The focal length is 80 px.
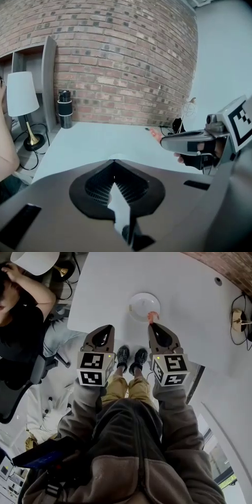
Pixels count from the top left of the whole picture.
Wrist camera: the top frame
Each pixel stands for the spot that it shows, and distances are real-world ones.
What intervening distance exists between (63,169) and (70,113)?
333mm

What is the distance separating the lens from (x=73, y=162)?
0.894 feet

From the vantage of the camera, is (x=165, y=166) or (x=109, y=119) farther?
(x=109, y=119)

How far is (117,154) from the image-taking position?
0.378m

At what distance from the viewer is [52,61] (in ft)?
0.847

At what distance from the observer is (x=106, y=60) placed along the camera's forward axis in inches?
16.19

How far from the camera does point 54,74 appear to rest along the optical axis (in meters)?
0.326

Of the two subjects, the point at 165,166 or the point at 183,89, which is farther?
the point at 183,89

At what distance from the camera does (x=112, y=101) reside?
0.576 m

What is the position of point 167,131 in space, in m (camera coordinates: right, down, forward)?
(0.452, 0.058, 0.823)

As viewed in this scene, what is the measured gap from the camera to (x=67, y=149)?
1.039ft

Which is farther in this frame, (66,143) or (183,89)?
(183,89)

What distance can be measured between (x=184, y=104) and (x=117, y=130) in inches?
21.40

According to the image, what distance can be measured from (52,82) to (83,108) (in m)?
0.289

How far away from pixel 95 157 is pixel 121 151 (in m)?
0.146

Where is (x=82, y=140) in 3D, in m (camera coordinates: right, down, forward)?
(-0.247, 0.087, 0.403)

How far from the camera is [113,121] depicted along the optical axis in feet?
2.170
